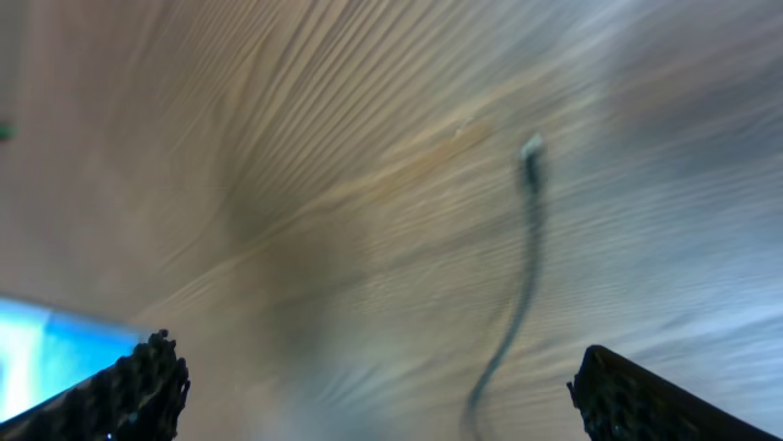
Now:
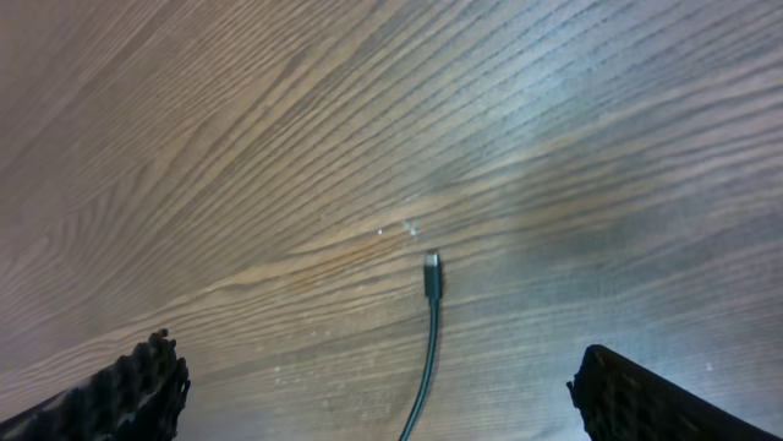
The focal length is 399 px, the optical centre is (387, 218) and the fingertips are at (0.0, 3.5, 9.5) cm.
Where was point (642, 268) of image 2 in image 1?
out of view
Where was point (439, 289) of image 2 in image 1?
[534, 180]
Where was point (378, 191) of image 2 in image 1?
[452, 84]
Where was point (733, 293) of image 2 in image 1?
out of view
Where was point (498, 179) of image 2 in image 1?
[583, 50]
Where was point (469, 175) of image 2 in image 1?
[551, 50]
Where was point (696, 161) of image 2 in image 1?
out of view
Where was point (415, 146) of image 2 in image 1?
[487, 22]
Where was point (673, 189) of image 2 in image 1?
out of view
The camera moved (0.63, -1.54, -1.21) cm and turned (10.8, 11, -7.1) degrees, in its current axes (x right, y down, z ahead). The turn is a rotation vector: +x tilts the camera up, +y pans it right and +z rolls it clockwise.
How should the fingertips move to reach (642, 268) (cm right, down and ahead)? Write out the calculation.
Match in image 1: out of view, so can't triangulate
Estimated depth ≈ 20.7 cm
Right of the camera ≈ 13.4 cm
Down from the camera ≈ 2.6 cm
Offset = (right, down, depth) − fingertips = (13.4, 2.6, 20.7) − (0.0, 3.5, 9.5) = (13.4, -0.9, 11.2) cm
Would closing now pinch that exact spot? no
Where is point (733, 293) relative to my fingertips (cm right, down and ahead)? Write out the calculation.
Match in image 1: out of view, so can't triangulate
Estimated depth ≈ 19.4 cm
Right of the camera ≈ 17.0 cm
Down from the camera ≈ 3.7 cm
Offset = (right, down, depth) − fingertips = (17.0, 3.7, 19.4) − (0.0, 3.5, 9.5) = (17.0, 0.2, 9.9) cm
Would closing now pinch that exact spot? no
